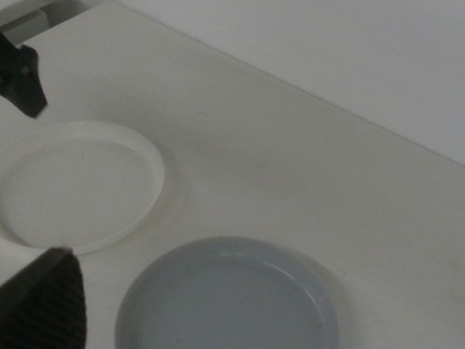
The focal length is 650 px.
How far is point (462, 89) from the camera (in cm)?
67.4
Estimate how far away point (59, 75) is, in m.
0.825
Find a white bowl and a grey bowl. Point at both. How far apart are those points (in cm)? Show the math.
White bowl: pixel (72, 189), depth ≈ 67.5 cm
Grey bowl: pixel (228, 319), depth ≈ 55.6 cm
Difference in the image plane ≈ 19.4 cm
Depth difference = 67.5 - 55.6 = 11.9 cm
Straight-line distance = √(difference in the image plane² + depth difference²) = √(19.4² + 11.9²) = 22.8 cm
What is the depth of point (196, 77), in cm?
82.0
